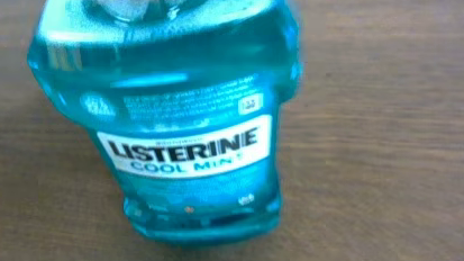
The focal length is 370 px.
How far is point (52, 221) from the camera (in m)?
0.217
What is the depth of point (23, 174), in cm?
24.0
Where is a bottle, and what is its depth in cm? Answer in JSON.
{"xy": [165, 64], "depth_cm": 8.9}
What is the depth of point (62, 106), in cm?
10.7
